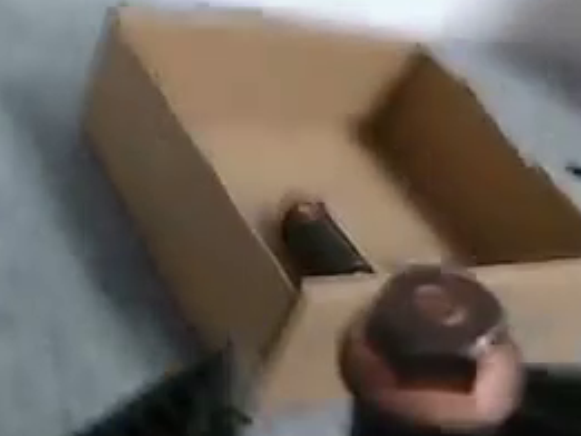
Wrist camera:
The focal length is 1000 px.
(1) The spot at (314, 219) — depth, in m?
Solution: 0.343m
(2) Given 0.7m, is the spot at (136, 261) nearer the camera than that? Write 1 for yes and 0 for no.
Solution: 1
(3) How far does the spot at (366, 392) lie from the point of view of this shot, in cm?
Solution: 10.7cm
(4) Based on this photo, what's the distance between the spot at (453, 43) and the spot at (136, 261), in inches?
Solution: 13.1in
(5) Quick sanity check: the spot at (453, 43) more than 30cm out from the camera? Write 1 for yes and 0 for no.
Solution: 1
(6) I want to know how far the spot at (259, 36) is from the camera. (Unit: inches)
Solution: 15.9in
